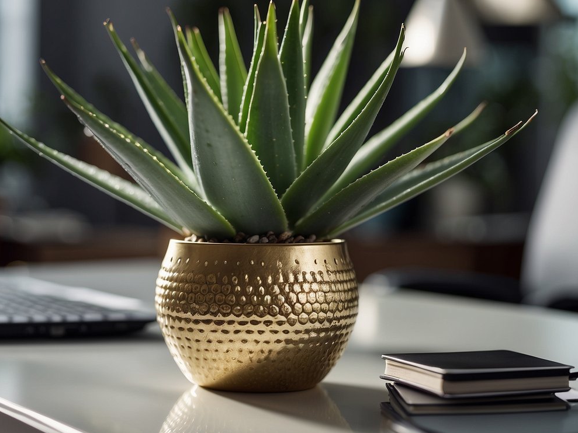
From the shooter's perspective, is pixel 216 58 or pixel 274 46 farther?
pixel 216 58

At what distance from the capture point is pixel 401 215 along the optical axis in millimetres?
4536

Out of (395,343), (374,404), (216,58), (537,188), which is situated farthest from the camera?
(537,188)

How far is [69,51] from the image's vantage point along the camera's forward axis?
602 cm

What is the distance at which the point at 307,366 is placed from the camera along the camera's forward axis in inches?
22.9

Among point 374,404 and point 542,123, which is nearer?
point 374,404

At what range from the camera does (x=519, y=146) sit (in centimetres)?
590

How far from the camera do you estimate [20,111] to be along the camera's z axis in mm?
5325

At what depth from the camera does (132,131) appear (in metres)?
5.95

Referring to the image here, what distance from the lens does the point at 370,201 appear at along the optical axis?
1.92ft

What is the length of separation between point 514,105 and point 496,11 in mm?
2414

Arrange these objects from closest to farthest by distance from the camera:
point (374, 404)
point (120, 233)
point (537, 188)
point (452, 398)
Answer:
point (452, 398), point (374, 404), point (120, 233), point (537, 188)

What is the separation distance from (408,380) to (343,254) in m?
0.12

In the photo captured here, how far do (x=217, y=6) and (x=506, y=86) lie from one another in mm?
2041

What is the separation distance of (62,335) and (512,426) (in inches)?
20.5

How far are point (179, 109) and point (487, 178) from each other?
16.2 feet

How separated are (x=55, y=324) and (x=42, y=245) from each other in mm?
3049

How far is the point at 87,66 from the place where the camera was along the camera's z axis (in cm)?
607

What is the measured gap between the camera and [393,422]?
0.49m

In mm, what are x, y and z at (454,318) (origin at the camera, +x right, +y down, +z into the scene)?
(215, 132, 1075)

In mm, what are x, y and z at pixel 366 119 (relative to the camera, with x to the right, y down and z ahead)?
(50, -63, 538)

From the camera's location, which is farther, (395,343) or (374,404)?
(395,343)

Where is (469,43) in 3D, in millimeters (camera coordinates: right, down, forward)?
(700, -674, 3223)
